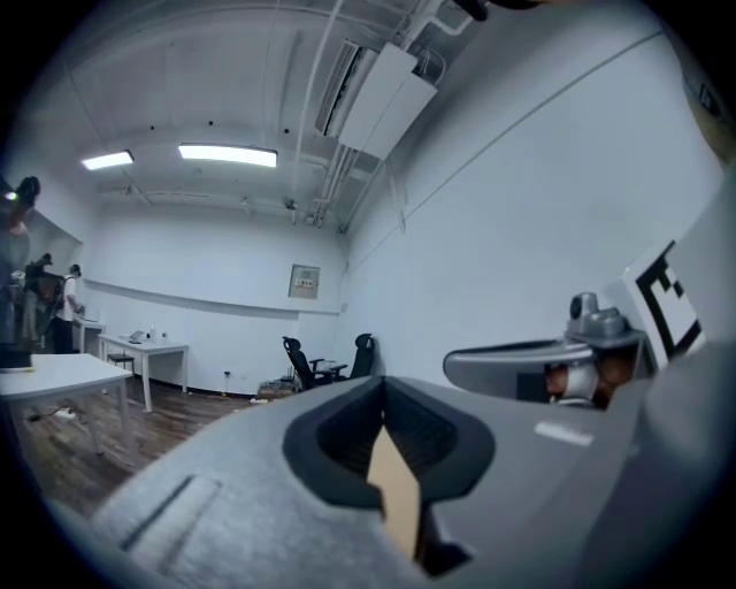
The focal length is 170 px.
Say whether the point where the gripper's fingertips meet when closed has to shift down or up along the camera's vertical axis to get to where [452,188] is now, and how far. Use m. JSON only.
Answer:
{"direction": "up", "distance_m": 0.699}

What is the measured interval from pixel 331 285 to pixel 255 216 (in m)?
1.705

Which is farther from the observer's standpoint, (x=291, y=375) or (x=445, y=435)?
(x=291, y=375)

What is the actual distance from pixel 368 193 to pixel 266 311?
2206mm

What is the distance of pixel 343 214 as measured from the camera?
2.635 meters

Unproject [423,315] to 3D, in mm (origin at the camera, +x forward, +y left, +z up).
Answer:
(1097, -325, -162)

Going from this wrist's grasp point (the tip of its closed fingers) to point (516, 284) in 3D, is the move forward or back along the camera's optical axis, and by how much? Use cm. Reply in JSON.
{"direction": "forward", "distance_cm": 47.7}

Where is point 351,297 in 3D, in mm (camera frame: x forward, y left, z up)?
(2461, 322, -91)

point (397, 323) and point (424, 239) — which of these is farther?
point (397, 323)

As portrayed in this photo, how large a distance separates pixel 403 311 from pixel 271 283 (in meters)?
2.049

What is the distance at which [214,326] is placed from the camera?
1.948 meters

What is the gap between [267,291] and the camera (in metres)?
2.315

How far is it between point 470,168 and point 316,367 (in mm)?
2719

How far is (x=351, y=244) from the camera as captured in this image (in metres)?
2.813

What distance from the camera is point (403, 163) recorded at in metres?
1.540

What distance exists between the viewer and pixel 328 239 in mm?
2844

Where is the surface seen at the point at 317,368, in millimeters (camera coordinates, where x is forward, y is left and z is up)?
(2309, 805, -1122)

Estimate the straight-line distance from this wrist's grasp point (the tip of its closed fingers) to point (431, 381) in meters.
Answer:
1.026

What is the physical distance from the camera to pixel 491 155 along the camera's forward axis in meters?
0.669

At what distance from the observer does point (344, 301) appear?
267.7 cm

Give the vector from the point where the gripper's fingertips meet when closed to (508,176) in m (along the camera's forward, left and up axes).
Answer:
(0.489, -0.625, 0.591)

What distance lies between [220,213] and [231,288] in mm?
1269

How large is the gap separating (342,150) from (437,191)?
4.215 feet

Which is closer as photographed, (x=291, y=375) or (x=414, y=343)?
(x=414, y=343)

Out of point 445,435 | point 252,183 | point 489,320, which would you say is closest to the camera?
point 445,435

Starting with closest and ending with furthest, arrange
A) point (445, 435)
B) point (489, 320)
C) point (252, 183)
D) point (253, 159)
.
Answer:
point (445, 435), point (489, 320), point (253, 159), point (252, 183)

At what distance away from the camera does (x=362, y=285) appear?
6.956ft
